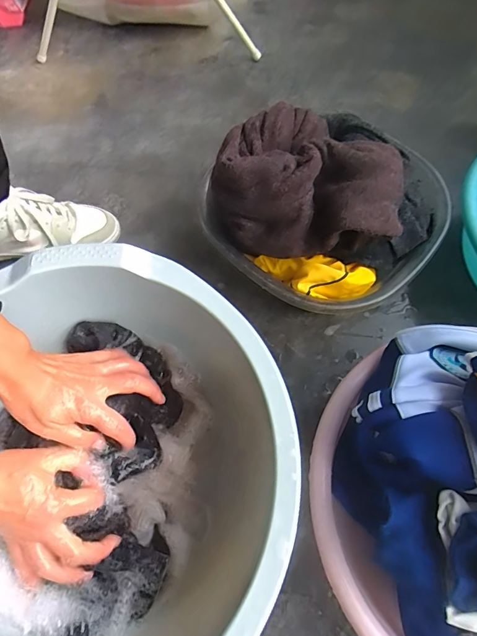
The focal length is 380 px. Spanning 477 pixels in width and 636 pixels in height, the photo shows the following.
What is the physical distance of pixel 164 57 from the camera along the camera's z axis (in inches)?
29.82

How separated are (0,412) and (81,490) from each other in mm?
156

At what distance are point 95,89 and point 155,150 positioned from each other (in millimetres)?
191

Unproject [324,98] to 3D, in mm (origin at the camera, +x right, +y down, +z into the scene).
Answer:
(162, -414, 718)

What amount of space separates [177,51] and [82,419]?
748mm

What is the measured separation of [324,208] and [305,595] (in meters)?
0.419

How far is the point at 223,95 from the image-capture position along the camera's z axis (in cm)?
72.0

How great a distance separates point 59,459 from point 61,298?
0.162 m

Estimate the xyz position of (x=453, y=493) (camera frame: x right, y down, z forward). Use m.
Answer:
(0.162, 0.132, 0.286)

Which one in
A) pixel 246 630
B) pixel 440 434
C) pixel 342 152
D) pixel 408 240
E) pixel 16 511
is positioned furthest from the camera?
pixel 408 240

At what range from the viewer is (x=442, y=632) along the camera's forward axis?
0.325 meters

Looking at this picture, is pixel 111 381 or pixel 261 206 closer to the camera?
pixel 111 381

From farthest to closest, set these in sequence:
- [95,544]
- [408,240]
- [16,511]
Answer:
1. [408,240]
2. [95,544]
3. [16,511]

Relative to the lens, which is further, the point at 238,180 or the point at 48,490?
the point at 238,180

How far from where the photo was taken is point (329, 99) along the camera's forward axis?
716 millimetres

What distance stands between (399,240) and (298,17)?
66.1 centimetres

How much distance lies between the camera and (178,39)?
0.777 metres

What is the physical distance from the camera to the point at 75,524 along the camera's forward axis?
0.352 m

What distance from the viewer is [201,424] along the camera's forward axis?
471 mm

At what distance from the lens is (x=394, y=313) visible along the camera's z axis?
1.772ft

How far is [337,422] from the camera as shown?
39.2cm

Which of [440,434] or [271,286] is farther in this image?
[271,286]

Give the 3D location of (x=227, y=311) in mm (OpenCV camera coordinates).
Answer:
(-11, -6, 356)
